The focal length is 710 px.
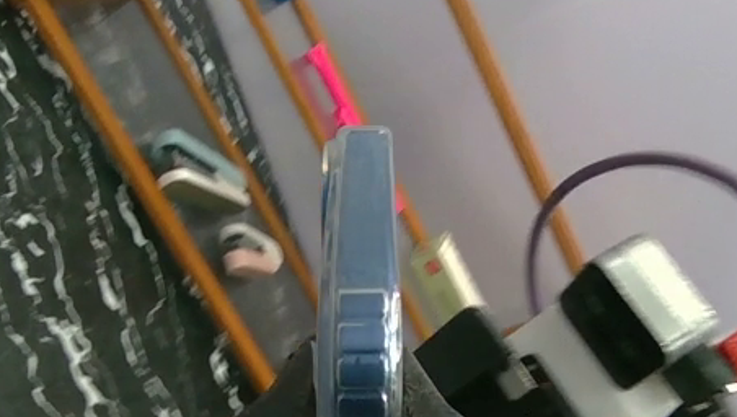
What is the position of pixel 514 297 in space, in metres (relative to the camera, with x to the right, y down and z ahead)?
(0.166, 0.102, 0.797)

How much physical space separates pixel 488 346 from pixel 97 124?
0.411 m

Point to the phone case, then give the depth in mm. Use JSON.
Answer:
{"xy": [357, 246], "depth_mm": 109}

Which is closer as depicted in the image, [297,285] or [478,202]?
[297,285]

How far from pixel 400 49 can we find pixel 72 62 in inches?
15.94

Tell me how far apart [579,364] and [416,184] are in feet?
1.927

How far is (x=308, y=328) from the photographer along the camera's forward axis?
2.404 feet

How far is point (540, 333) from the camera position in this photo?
10.31 inches

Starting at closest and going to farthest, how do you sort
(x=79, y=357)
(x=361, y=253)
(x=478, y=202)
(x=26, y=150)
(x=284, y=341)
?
(x=361, y=253) < (x=79, y=357) < (x=26, y=150) < (x=284, y=341) < (x=478, y=202)

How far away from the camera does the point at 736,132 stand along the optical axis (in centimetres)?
71.5

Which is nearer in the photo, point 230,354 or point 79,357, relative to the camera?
point 79,357

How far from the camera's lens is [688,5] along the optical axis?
2.395ft

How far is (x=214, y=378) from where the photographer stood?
1.884 feet

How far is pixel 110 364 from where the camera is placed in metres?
0.477

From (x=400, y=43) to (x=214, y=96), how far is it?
225mm

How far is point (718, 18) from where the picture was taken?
720 millimetres

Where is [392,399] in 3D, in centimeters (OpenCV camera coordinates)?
(0.3, 2.6, 9.5)

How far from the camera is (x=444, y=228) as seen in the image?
82.6cm
